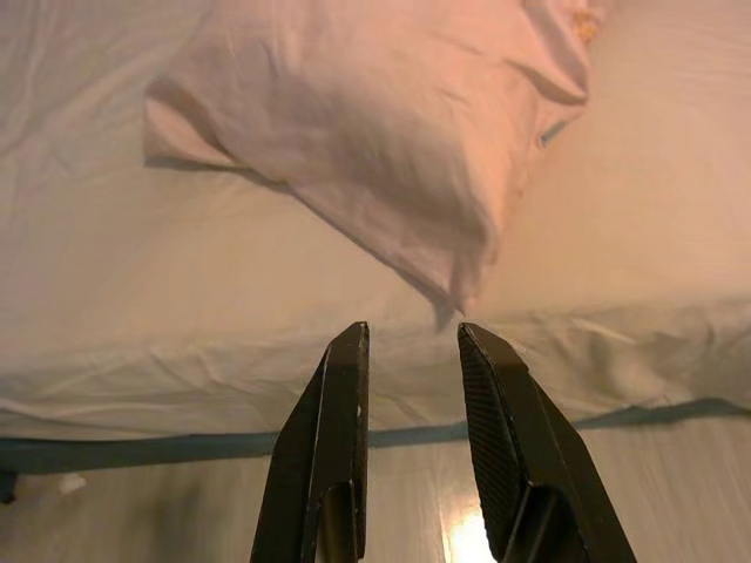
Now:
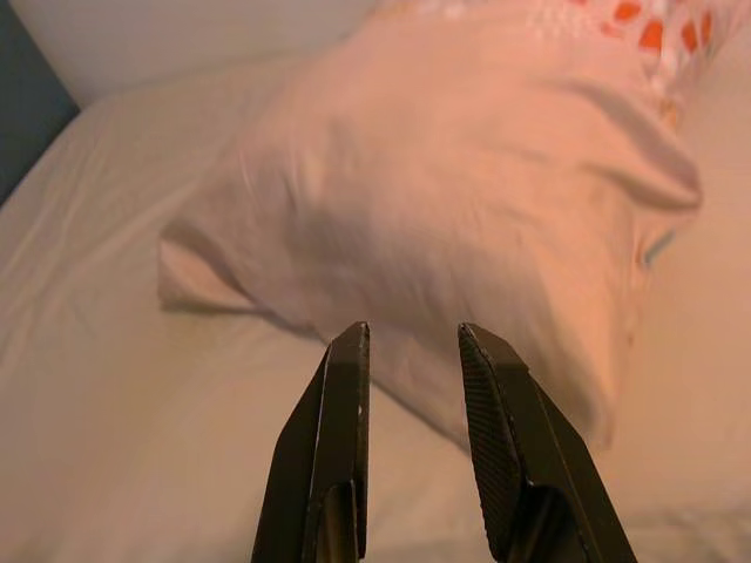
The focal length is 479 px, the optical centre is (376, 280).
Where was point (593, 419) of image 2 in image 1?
[486, 241]
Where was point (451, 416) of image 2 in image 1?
[392, 249]
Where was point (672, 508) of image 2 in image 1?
[534, 310]
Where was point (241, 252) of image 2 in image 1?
[224, 114]
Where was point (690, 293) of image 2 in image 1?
[578, 172]
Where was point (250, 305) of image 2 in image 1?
[230, 163]
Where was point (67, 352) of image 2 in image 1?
[60, 196]
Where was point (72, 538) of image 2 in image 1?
[96, 333]
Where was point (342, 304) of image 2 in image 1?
[312, 161]
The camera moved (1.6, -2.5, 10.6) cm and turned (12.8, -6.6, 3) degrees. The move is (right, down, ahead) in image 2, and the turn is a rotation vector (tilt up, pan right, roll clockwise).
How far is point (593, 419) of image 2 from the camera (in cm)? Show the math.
In image 1: (486, 241)
Lens distortion: small
Without the rotation = (486, 241) rotated by (-12.8, 6.6, -3) degrees = (547, 342)
Shift in y = 342 - 419 = -77 px
Pixels from centre = 342 - 280 = 62 px
Depth = (focal length · move down - pixels from centre · move ahead) / shift = (479 · (-2.5) - 62 · 10.6) / (-77) = (-1197.5 - 657.2) / (-77) = -1854.7 / (-77) = 24.1 cm
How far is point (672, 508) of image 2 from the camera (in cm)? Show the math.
In image 1: (534, 310)
Lens distortion: small
Without the rotation = (534, 310) rotated by (-12.8, 6.6, -3) degrees = (610, 414)
Shift in y = 414 - 508 = -94 px
Pixels from centre = 414 - 280 = 134 px
Depth = (focal length · move down - pixels from centre · move ahead) / shift = (479 · (-2.5) - 134 · 10.6) / (-94) = (-1197.5 - 1420.4) / (-94) = -2617.9 / (-94) = 27.9 cm
